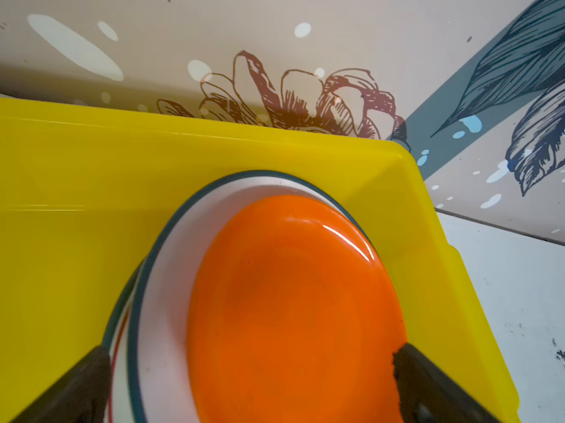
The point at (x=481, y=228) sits 411 millimetres from the camera.
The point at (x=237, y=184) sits 178 millimetres from the camera.
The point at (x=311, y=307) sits 180 millimetres from the camera.
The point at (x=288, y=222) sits 181 millimetres from the camera.
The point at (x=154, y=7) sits 177 millimetres from the camera.
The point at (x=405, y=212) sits 227 millimetres from the camera.
